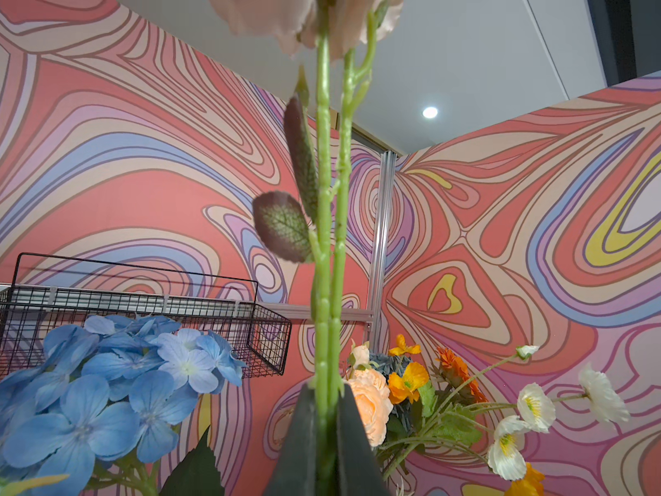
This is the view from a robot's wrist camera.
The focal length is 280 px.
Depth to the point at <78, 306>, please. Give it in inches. It's 16.3 inches away.
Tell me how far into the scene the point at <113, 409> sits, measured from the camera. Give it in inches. It's roughly 5.9 inches from the lens.
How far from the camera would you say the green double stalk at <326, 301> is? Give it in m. I'd say 0.081 meters.
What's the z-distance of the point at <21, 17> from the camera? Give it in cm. 41.2 centimeters.
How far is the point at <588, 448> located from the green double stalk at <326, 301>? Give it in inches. Estimated: 26.6 inches.
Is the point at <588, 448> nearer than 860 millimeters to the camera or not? Yes.
